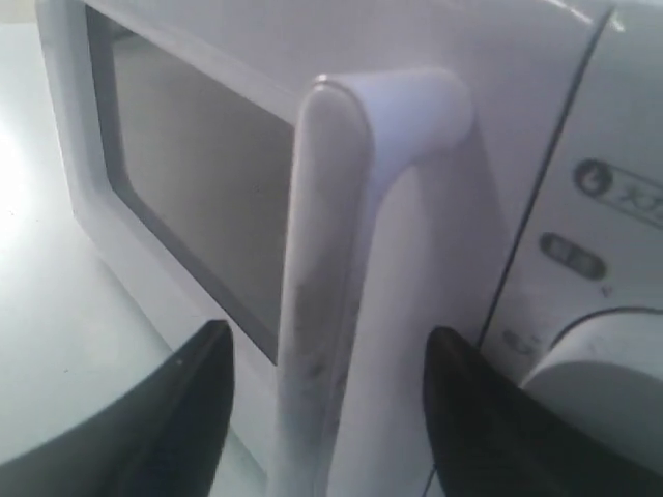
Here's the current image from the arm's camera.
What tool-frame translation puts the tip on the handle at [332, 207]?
The move is 0.1 centimetres right, 3.9 centimetres up and 0.1 centimetres back.
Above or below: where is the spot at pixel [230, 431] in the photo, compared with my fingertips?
The spot at pixel [230, 431] appears below the fingertips in the photo.
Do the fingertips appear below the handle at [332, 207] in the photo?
Yes.
